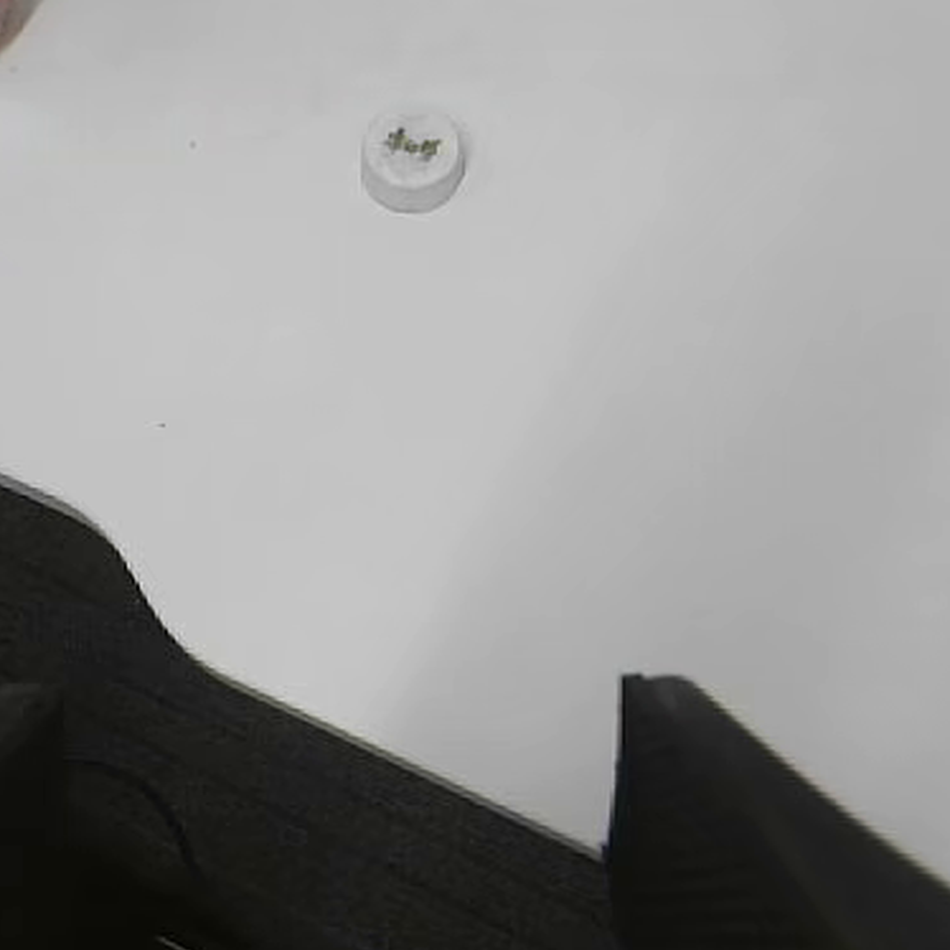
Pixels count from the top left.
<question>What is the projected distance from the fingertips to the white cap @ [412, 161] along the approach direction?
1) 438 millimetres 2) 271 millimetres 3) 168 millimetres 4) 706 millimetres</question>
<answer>2</answer>
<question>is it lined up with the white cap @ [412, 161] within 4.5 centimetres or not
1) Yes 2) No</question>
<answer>1</answer>
